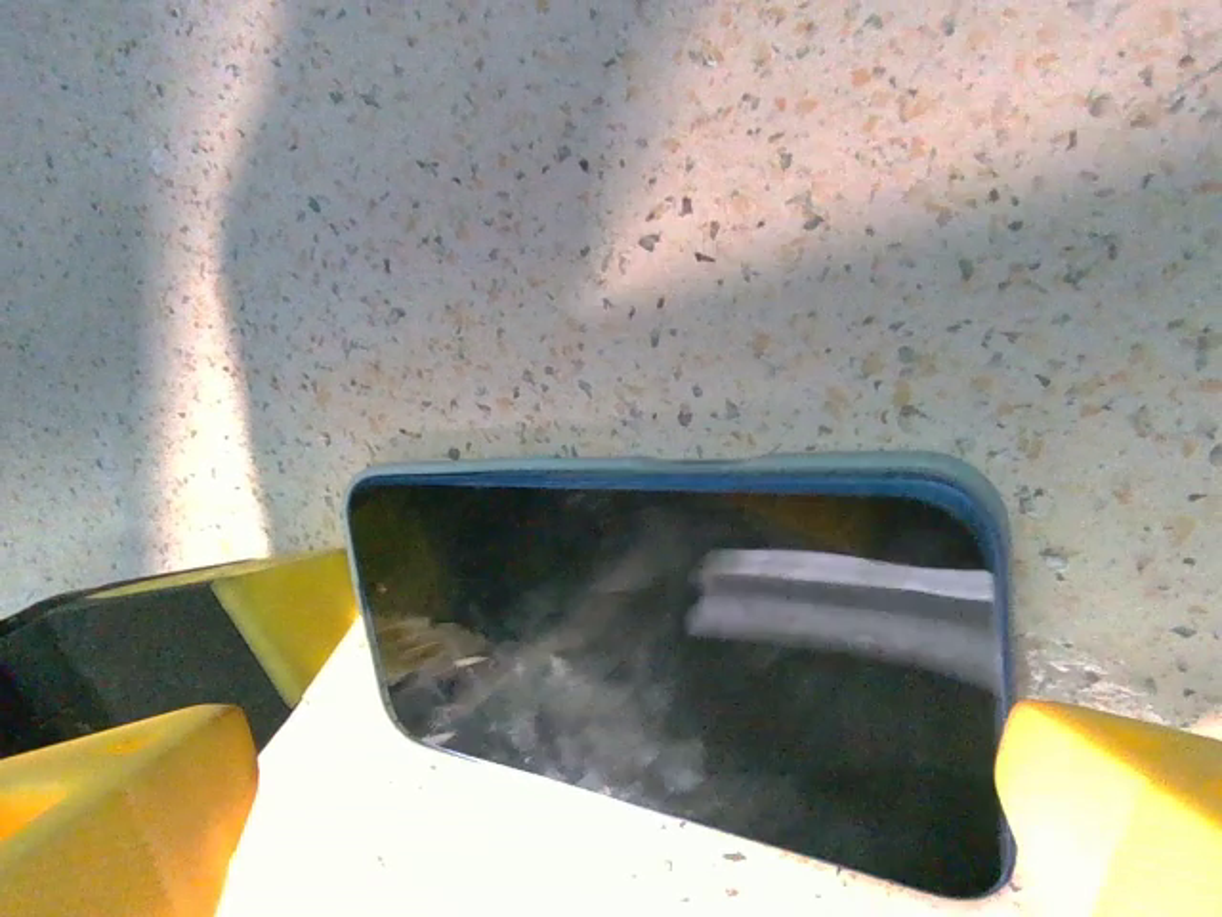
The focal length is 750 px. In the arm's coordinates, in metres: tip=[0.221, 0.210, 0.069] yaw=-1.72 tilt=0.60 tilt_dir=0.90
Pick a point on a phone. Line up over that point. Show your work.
Phone: at (757, 650)
Spot straight below the gripper: (776, 604)
Offset right in the image ≈ -0.003 m
Offset up in the image ≈ -0.011 m
Image right, in the arm's axes = (cos(yaw), sin(yaw)) = (cos(-1.72), sin(-1.72)) = (-0.149, -0.989)
Image up, in the arm's axes = (-sin(yaw), cos(yaw)) = (0.989, -0.149)
Move = offset right · image right + offset up · image up = -0.003 · (-0.149, -0.989) + (-0.011) · (0.989, -0.149) = (-0.010, 0.005) m
New position = tip + move = (0.221, 0.210) + (-0.010, 0.005) = (0.211, 0.215) m
Distance to move = √((-0.010)² + 0.005²) = 0.011 m
Lined up before the move (within 0.02 m)? 0.011 < 0.02, so yes
